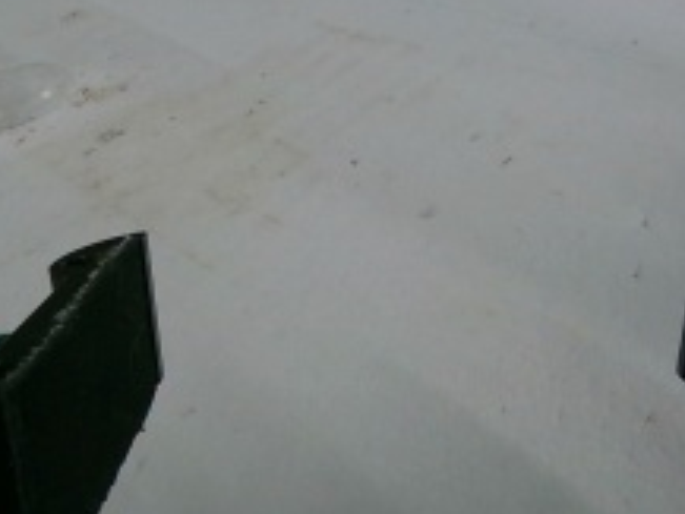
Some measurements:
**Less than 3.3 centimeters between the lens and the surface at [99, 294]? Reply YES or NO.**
NO

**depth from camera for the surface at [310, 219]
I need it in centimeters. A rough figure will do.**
19 centimeters

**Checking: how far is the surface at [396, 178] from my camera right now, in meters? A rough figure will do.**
0.20 meters

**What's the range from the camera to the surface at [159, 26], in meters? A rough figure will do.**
0.28 meters

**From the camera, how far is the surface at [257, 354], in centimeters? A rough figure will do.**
15 centimeters

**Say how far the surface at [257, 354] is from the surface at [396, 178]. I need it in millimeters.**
70 millimeters

